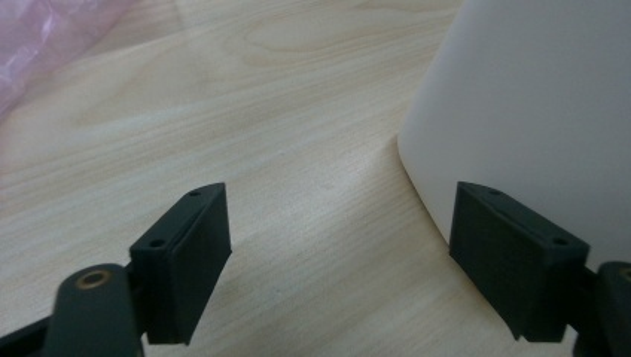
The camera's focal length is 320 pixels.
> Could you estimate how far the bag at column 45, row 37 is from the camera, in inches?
Around 6.1 inches.
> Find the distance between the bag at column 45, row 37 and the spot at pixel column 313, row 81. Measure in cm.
Around 13.0 centimeters.
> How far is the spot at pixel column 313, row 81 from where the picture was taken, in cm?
Around 16.4 centimeters.
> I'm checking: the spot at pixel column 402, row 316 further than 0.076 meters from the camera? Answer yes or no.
Yes.
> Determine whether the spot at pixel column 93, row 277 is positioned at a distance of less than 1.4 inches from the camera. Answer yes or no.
No.
